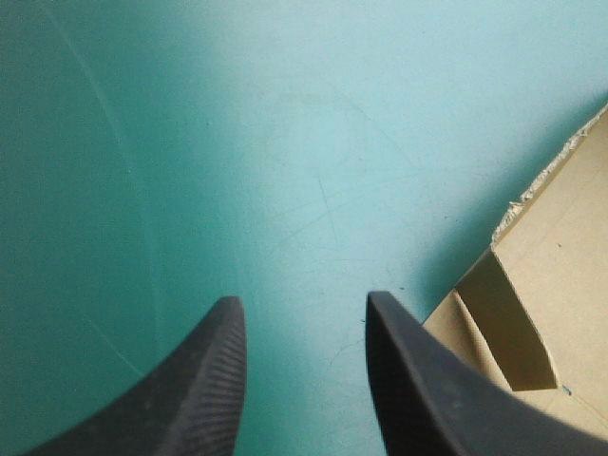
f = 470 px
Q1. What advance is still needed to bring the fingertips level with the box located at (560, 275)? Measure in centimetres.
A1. Looks like 24.5 centimetres.

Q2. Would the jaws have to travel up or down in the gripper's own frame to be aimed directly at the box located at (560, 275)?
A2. It's down.

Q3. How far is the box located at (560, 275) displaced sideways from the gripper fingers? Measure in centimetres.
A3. 21.7 centimetres to the right or so.

